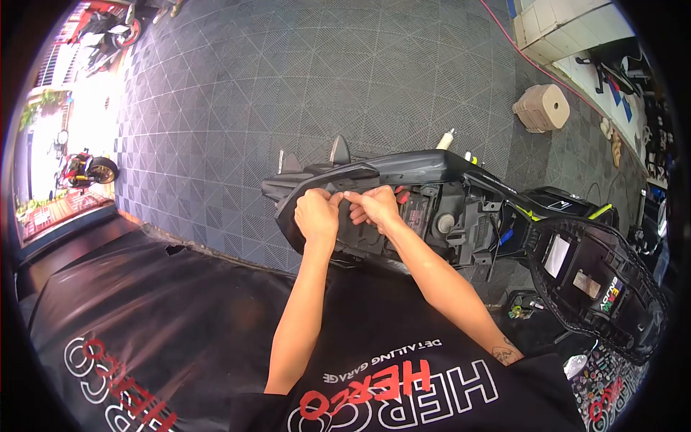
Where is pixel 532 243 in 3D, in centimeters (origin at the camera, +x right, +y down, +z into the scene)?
(64.0, 10.7, 55.9)

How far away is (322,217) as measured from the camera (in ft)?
1.280

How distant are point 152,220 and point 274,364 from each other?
7.925ft

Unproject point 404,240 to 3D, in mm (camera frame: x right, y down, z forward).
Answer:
(102, 48, 383)

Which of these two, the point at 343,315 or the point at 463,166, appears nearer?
the point at 343,315

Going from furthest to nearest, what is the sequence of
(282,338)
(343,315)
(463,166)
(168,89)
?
(168,89), (463,166), (343,315), (282,338)

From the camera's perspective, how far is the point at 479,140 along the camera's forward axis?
45.15 inches

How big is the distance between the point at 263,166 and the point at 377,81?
0.921m

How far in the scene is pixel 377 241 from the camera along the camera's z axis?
52.9 centimetres

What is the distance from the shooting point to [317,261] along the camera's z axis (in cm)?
35.5

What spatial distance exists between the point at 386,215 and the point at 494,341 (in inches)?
11.26

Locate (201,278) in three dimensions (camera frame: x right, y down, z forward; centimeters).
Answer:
(-103.2, 46.6, 127.5)

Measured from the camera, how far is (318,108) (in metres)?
1.255

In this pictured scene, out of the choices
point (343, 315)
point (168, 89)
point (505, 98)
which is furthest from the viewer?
point (168, 89)

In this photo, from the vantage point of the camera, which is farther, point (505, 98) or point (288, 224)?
point (505, 98)

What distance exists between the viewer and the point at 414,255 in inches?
14.46

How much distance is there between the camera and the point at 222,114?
1.318m

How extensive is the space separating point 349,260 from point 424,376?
35.6cm

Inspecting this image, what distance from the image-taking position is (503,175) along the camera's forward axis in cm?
117.2

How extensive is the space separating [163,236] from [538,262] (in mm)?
2721

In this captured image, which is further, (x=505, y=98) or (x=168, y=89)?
(x=168, y=89)

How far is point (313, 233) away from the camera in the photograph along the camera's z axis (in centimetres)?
38.7

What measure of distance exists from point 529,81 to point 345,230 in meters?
1.626
